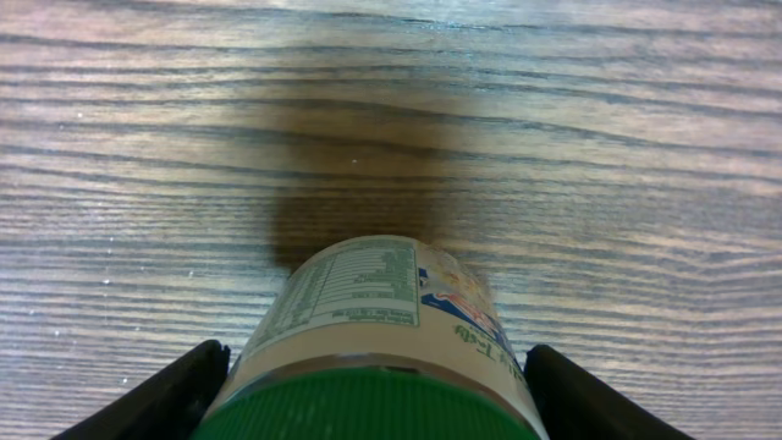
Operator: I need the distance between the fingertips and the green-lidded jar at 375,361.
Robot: Approx. 1.3 inches.
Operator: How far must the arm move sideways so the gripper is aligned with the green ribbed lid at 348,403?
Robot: Left by 0.2 inches.
